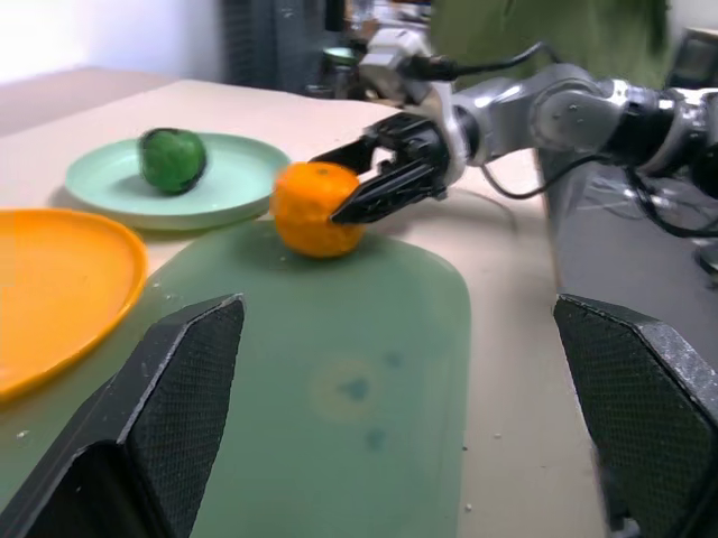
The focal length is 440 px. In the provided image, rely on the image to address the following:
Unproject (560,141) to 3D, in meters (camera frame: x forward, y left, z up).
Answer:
(0.350, -0.162, 0.104)

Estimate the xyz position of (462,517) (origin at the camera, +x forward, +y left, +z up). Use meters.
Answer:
(0.177, -0.042, -0.100)

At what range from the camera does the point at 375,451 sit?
0.198 meters

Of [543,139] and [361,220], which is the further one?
[543,139]

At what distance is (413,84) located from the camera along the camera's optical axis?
1.020 feet

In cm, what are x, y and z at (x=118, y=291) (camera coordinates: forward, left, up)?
(26.9, 14.8, -1.3)

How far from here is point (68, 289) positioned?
0.899 ft

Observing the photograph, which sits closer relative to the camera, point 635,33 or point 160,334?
point 160,334

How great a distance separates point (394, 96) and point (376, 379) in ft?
0.689

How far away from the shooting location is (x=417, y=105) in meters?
0.332

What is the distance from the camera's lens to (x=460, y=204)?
426mm

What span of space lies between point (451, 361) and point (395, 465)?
0.247 ft

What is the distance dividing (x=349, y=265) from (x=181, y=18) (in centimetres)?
99.3

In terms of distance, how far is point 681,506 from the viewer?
63mm

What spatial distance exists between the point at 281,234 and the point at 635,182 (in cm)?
30.7

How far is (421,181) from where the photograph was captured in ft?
1.027

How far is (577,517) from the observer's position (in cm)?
18.1

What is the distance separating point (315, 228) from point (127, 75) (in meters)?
0.716

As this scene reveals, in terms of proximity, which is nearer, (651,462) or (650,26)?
(651,462)

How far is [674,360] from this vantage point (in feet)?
0.214

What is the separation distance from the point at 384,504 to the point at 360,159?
0.867 ft

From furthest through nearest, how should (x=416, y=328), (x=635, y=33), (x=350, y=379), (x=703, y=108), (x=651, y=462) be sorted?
(x=635, y=33) → (x=703, y=108) → (x=416, y=328) → (x=350, y=379) → (x=651, y=462)

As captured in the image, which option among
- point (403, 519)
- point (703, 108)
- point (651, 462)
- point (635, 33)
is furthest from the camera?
point (635, 33)
